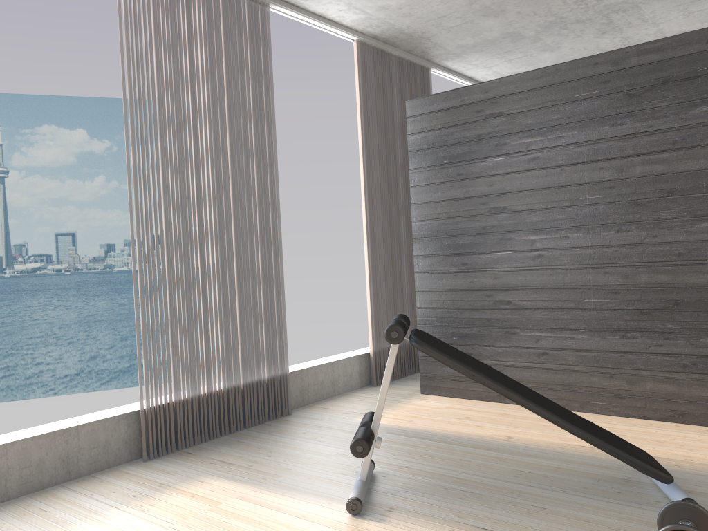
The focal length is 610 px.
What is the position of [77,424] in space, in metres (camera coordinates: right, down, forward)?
(-1.38, 0.79, 3.05)

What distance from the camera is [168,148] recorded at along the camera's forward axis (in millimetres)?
3473

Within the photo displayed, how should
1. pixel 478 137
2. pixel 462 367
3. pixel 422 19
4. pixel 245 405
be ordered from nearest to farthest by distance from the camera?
1. pixel 462 367
2. pixel 245 405
3. pixel 478 137
4. pixel 422 19

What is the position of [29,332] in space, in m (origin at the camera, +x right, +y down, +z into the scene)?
(-15.63, 3.21, 29.53)

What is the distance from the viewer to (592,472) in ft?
9.03

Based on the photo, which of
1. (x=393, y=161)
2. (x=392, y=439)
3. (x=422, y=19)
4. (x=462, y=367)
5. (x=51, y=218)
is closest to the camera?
(x=462, y=367)

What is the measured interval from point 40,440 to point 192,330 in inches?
37.0

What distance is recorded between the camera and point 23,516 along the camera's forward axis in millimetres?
2596

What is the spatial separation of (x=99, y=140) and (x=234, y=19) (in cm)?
2986

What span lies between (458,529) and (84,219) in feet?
104

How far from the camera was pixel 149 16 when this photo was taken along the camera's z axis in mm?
3353

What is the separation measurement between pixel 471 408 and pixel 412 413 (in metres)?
0.39

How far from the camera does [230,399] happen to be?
3694mm

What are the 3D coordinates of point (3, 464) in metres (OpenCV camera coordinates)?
(-1.59, 0.90, 2.77)

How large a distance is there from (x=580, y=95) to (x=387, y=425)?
90.6 inches

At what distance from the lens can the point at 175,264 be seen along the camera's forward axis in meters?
3.45

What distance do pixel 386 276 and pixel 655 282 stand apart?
2.09 metres

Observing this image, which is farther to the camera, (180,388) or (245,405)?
(245,405)

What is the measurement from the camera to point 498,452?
3093 millimetres

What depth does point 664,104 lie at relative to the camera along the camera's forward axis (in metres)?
3.40

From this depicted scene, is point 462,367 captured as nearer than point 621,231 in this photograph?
Yes

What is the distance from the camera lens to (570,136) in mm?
3732

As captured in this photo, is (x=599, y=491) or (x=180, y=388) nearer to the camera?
(x=599, y=491)
